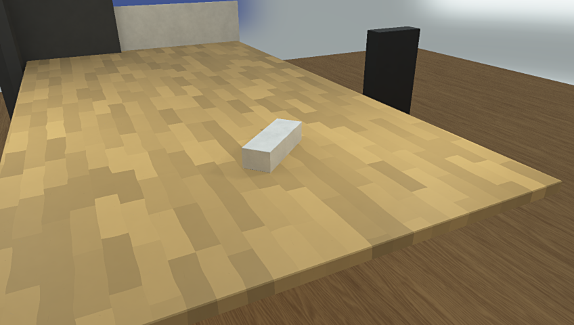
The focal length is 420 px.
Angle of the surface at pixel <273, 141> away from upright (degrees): 90
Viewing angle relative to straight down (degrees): 64
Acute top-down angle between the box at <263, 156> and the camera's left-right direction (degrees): 69
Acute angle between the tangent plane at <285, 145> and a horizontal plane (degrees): 90
